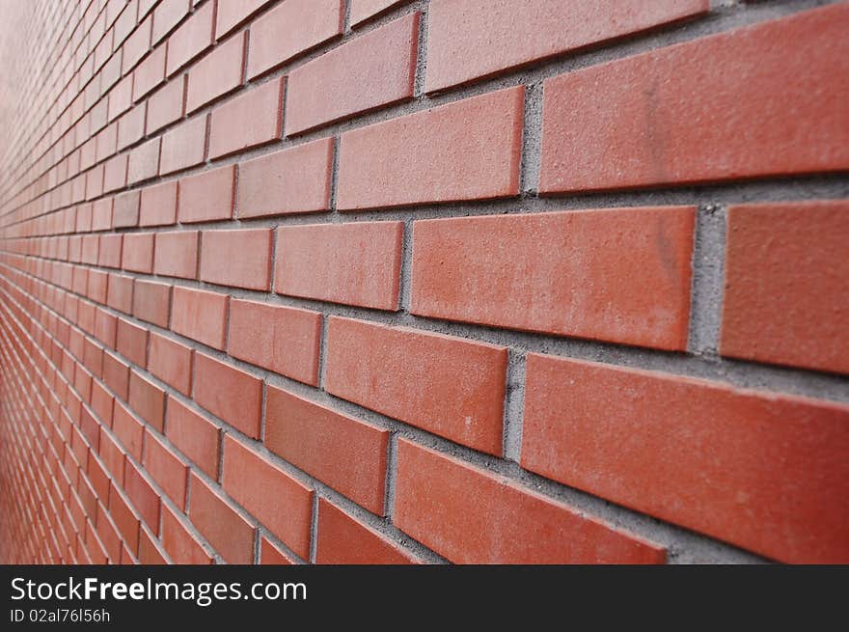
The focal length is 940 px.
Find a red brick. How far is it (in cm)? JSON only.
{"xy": [561, 273], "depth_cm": 47.8}
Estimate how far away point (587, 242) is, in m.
0.47
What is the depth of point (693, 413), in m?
0.42
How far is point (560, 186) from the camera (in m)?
0.48
